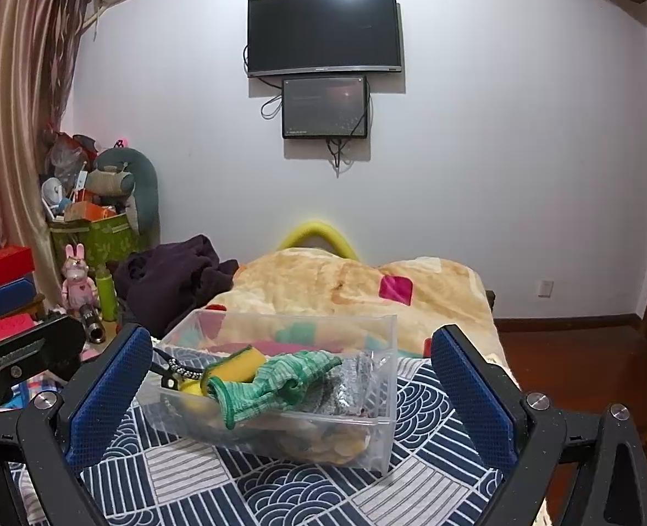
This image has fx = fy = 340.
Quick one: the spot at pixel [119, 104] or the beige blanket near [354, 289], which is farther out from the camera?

the spot at pixel [119, 104]

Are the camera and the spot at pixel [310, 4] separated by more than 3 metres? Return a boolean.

false

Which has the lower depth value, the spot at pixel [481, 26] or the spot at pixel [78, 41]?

the spot at pixel [481, 26]

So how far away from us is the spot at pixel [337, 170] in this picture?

1.59 metres

